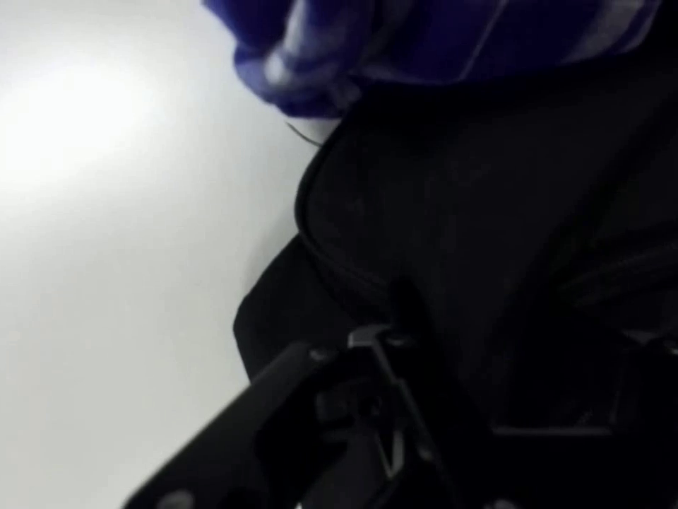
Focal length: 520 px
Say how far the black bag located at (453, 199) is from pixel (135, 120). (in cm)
~10.6 centimeters
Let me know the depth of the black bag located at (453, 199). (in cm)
~14.7 centimeters
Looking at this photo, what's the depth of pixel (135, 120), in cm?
~17.3 centimeters
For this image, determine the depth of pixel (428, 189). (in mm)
~150 millimeters
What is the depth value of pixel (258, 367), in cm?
~11.4 centimeters
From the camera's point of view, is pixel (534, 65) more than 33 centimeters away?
No
